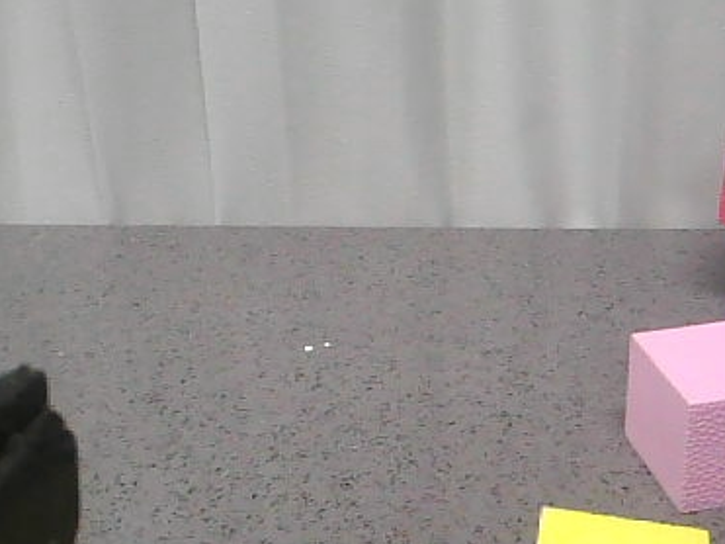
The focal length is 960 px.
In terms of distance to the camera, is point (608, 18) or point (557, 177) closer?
point (608, 18)

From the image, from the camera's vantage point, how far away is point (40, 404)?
0.303 ft

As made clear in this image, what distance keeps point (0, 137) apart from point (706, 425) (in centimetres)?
57.2

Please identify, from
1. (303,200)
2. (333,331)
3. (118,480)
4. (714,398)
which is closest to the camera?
(714,398)

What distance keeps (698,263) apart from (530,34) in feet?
0.658

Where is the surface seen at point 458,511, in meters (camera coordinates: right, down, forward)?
(0.045, 0.111, 0.447)

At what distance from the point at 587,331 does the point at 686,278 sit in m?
0.102

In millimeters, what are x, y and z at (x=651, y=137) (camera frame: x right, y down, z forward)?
(213, -99, 691)

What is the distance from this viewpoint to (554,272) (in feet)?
2.158

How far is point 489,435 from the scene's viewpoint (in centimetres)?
49.7

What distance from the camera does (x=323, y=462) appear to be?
486 millimetres

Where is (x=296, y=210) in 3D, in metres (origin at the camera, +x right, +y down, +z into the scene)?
(-0.051, -0.048, 0.750)

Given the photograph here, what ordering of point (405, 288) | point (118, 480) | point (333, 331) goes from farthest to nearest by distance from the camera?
1. point (405, 288)
2. point (333, 331)
3. point (118, 480)

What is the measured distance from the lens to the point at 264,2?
0.682 metres

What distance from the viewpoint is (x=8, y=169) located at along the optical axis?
2.517 feet

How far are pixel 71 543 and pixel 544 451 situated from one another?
1.340ft

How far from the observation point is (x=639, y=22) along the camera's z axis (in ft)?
2.156

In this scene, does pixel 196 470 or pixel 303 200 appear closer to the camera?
pixel 196 470

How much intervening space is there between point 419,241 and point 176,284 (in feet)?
0.582

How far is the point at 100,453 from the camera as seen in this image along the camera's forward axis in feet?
1.656

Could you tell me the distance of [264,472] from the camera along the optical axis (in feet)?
1.580

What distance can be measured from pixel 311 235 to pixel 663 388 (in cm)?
35.9

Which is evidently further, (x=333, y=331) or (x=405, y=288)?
(x=405, y=288)
